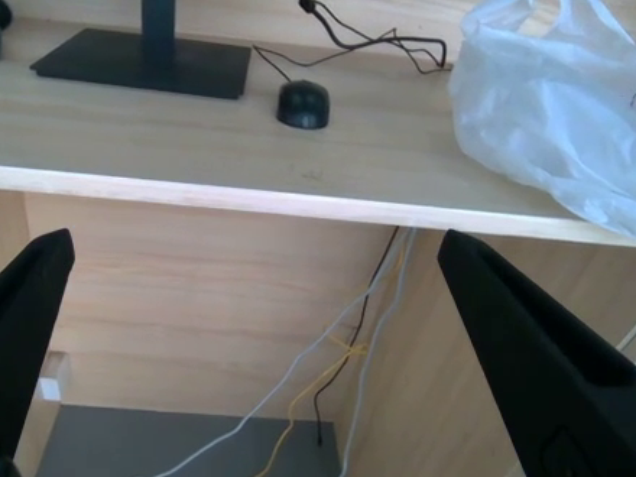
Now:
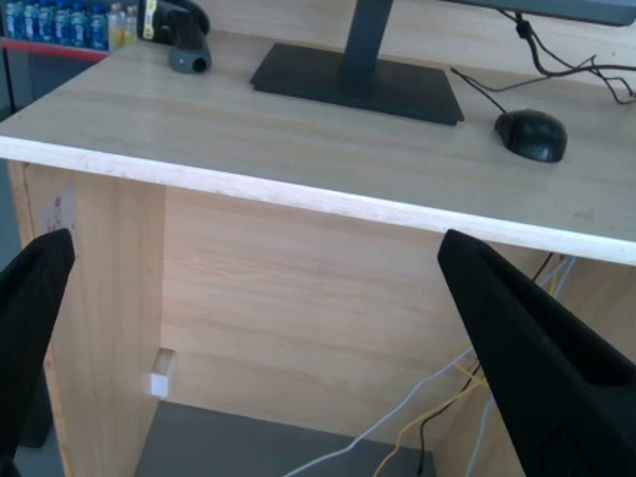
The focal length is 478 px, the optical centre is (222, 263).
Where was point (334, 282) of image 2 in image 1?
[207, 267]
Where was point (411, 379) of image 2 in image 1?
[298, 355]
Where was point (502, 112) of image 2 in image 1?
[286, 84]
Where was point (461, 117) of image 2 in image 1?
[242, 91]
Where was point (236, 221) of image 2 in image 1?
[98, 214]
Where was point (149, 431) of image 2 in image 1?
[49, 436]
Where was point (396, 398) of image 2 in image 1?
[288, 374]
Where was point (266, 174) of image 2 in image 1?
out of view
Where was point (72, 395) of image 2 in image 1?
out of view
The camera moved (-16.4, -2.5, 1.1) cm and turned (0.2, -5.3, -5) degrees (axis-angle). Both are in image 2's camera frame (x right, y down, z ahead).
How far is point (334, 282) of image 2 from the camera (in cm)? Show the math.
Same point in image 1: (207, 267)
Lens distortion: small
Without the rotation = (207, 267) rotated by (-0.2, 5.3, 5) degrees = (251, 269)
Shift in x = 251 - 334 = -83 px
Pixels from centre = 251 - 222 = 29 px
Depth = (focal length × move right - pixels from centre × move ahead) / shift = (478 × (-16.4) - 29 × 1.1) / (-83) = (-7839.2 - 31.9) / (-83) = -7871.1 / (-83) = 94.8 cm
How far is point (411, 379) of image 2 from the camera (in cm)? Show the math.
Same point in image 1: (298, 355)
Lens distortion: small
Without the rotation = (298, 355) rotated by (-0.2, 5.3, 5) degrees = (336, 367)
Shift in x = 336 - 411 = -75 px
Pixels from centre = 336 - 222 = 114 px
Depth = (focal length × move right - pixels from centre × move ahead) / shift = (478 × (-16.4) - 114 × 1.1) / (-75) = (-7839.2 - 125.4) / (-75) = -7964.6 / (-75) = 106.2 cm
